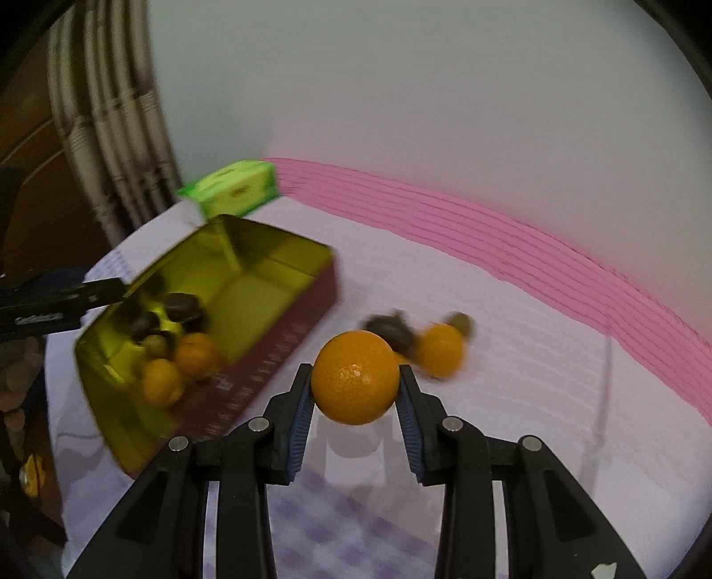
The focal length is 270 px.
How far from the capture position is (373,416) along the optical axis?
0.099 meters

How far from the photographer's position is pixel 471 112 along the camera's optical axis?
280 mm

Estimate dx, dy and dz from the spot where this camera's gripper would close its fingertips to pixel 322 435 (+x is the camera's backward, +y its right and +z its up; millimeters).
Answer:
(-42, -23, -55)

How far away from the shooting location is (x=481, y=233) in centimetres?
31.6

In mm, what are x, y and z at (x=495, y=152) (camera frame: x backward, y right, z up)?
(-297, 192, 204)

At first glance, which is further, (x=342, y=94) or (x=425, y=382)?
(x=342, y=94)

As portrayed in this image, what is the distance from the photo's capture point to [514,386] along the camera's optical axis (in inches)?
7.27

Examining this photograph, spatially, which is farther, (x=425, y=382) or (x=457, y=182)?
(x=457, y=182)

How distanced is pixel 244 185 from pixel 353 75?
0.251 metres

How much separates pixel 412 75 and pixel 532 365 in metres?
0.394

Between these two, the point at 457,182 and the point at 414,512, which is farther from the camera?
the point at 457,182

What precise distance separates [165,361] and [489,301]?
0.294 meters

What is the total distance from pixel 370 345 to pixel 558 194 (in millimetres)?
356

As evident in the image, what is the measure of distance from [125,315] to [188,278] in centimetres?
9.0

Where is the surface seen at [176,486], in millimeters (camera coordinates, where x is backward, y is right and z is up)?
(-47, -45, -47)

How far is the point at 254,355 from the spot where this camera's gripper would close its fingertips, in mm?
78

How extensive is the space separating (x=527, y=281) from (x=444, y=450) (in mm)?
260

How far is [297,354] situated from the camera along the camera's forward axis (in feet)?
0.713

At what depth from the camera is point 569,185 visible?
10.04 inches

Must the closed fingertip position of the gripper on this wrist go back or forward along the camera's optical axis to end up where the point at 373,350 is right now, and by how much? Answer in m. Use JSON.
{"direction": "back", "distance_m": 0.024}

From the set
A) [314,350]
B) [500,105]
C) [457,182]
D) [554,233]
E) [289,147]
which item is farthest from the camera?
[289,147]

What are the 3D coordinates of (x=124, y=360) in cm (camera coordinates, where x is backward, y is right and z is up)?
(-20.7, -24.1, -6.1)

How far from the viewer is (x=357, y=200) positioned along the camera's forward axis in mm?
381

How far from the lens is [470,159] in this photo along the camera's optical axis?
0.329 m

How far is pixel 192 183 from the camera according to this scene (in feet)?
1.115

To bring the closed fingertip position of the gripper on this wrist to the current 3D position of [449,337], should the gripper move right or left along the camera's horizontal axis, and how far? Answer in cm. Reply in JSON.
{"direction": "right", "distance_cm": 6.5}

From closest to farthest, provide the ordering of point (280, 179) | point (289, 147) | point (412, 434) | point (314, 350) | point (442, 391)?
point (412, 434)
point (442, 391)
point (314, 350)
point (280, 179)
point (289, 147)
